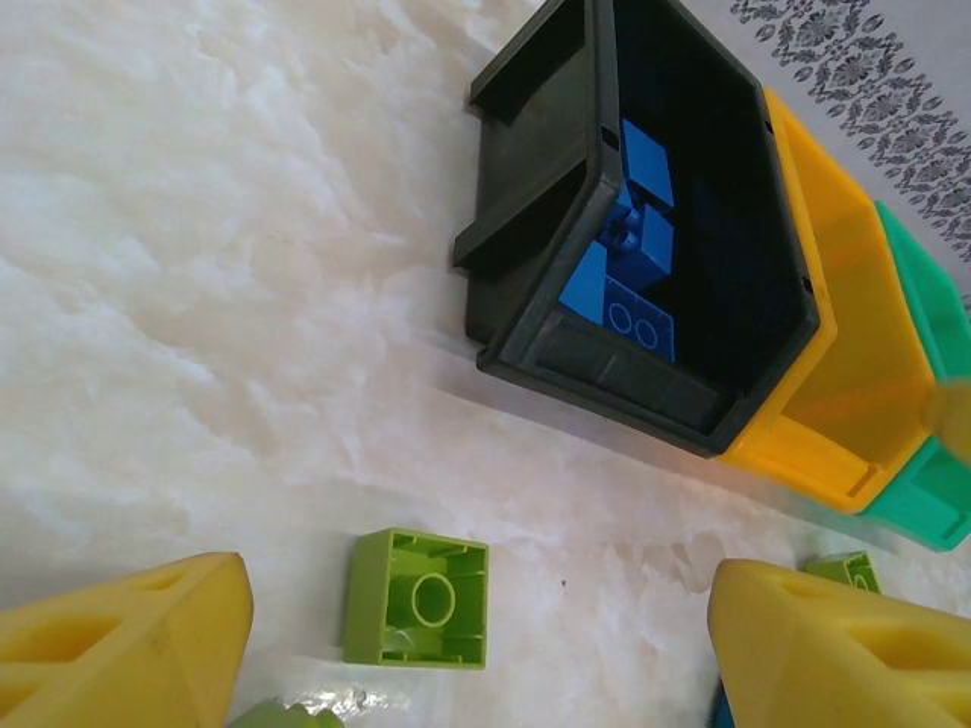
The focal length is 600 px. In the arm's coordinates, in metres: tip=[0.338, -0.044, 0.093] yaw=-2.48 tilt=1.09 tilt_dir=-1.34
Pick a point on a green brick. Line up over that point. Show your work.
Green brick: pixel (417, 599)
Going straight down, the gripper lands at: (283, 620)
Error right in the image ≈ 0.031 m
Error up in the image ≈ 0.005 m
Image right, in the arm's axes = (cos(yaw), sin(yaw)) = (cos(-2.48), sin(-2.48)) = (-0.789, -0.614)
Image up, in the arm's axes = (-sin(yaw), cos(yaw)) = (0.614, -0.789)
Move = error right × image right + error up × image up = 0.031 × (-0.789, -0.614) + 0.005 × (0.614, -0.789) = (-0.021, -0.023) m
Goal = tip + move = (0.338, -0.044) + (-0.021, -0.023) = (0.317, -0.067) m
Distance to move = √((-0.021)² + (-0.023)²) = 0.031 m
Already lined up (within 0.02 m)? 0.031 ≥ 0.02, so no
